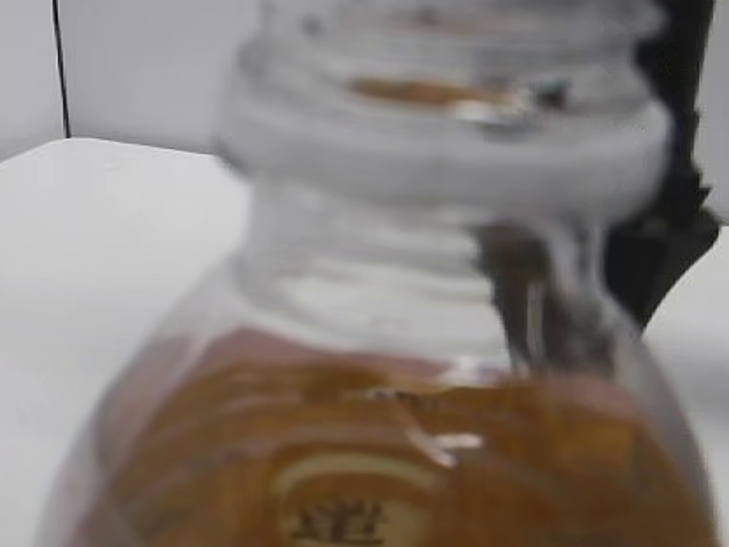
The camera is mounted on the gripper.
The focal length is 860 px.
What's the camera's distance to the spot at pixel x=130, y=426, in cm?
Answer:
35.0 centimeters
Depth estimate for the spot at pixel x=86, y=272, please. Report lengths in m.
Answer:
0.488 meters
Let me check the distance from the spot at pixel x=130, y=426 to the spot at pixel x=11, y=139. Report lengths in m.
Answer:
0.411 meters
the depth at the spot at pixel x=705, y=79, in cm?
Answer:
58.7 centimeters
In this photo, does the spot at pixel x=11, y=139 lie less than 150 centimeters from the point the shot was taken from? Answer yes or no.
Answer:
Yes
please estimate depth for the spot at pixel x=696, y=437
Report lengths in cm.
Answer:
37.3 centimeters
